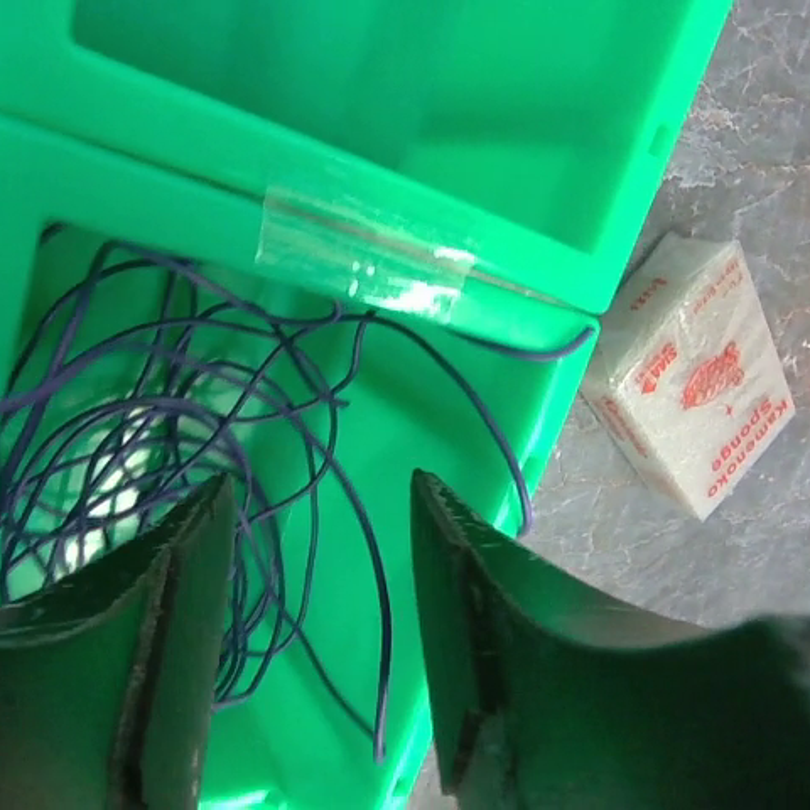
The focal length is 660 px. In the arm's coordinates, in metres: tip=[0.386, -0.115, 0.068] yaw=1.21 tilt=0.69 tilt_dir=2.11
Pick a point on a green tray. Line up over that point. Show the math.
Green tray: pixel (24, 176)
Where the gripper would land: (243, 424)
Gap right in the image ≈ -0.054 m
Gap up in the image ≈ 0.068 m
Image right, in the arm's axes = (cos(yaw), sin(yaw)) = (cos(1.21), sin(1.21)) = (0.353, 0.936)
Image up, in the arm's axes = (-sin(yaw), cos(yaw)) = (-0.936, 0.353)
Move = gap right · image right + gap up · image up = -0.054 · (0.353, 0.936) + 0.068 · (-0.936, 0.353) = (-0.083, -0.027) m
Target = tip + move = (0.386, -0.115) + (-0.083, -0.027) = (0.303, -0.142) m
Distance to move = √((-0.083)² + (-0.027)²) = 0.087 m
Lined up before the move (within 0.02 m)? 0.087 ≥ 0.02, so no
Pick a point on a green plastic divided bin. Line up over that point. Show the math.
Green plastic divided bin: pixel (508, 130)
Where the gripper would land: (243, 424)
Gap right in the image ≈ 0.053 m
Gap up in the image ≈ 0.078 m
Image right, in the arm's axes = (cos(yaw), sin(yaw)) = (cos(1.21), sin(1.21)) = (0.353, 0.936)
Image up, in the arm's axes = (-sin(yaw), cos(yaw)) = (-0.936, 0.353)
Move = gap right · image right + gap up · image up = 0.053 · (0.353, 0.936) + 0.078 · (-0.936, 0.353) = (-0.054, 0.077) m
Target = tip + move = (0.386, -0.115) + (-0.054, 0.077) = (0.332, -0.038) m
Distance to move = √((-0.054)² + 0.077²) = 0.094 m
Lined up before the move (within 0.02 m)? 0.094 ≥ 0.02, so no
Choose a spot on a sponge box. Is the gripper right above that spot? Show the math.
Sponge box: pixel (684, 383)
Where the gripper would land: (243, 424)
Gap right in the image ≈ 0.164 m
Gap up in the image ≈ -0.007 m (measured parallel to the ground, though from here the point appears above the landing spot)
Image right, in the arm's axes = (cos(yaw), sin(yaw)) = (cos(1.21), sin(1.21)) = (0.353, 0.936)
Image up, in the arm's axes = (-sin(yaw), cos(yaw)) = (-0.936, 0.353)
Move = gap right · image right + gap up · image up = 0.164 · (0.353, 0.936) + (-0.007) · (-0.936, 0.353) = (0.064, 0.151) m
Target = tip + move = (0.386, -0.115) + (0.064, 0.151) = (0.450, 0.036) m
Distance to move = √(0.064² + 0.151²) = 0.164 m
Lined up (within 0.02 m)? 0.164 ≥ 0.02, so no
